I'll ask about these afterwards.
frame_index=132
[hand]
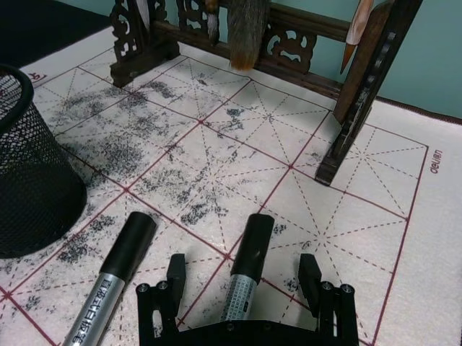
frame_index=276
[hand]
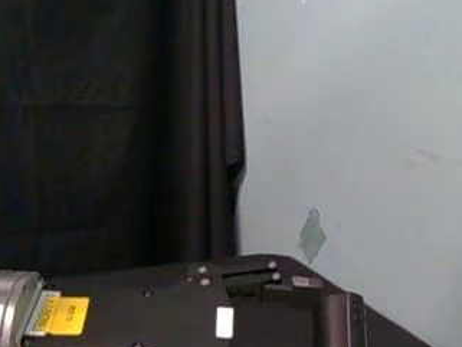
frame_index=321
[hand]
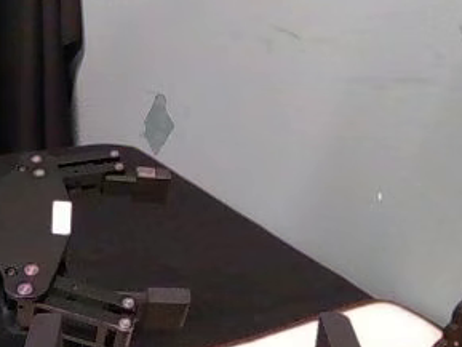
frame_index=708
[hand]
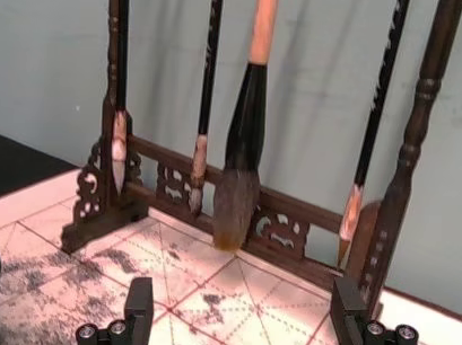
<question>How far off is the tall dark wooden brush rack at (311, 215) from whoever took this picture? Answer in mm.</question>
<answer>308 mm.</answer>
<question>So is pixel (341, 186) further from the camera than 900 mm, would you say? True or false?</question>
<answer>False.</answer>
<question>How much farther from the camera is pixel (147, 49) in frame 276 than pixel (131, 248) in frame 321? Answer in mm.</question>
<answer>355 mm.</answer>
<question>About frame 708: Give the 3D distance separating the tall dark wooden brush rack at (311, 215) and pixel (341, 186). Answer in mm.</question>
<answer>114 mm.</answer>
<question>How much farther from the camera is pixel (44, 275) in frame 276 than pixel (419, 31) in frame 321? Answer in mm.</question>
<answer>415 mm.</answer>
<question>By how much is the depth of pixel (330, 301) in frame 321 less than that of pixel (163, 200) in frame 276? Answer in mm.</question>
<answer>447 mm.</answer>
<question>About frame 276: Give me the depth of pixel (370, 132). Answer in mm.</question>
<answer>610 mm.</answer>
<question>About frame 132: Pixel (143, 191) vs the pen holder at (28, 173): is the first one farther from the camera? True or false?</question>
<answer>True.</answer>
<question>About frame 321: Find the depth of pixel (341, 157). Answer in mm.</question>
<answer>512 mm.</answer>
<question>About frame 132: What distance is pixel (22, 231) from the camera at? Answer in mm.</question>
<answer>179 mm.</answer>
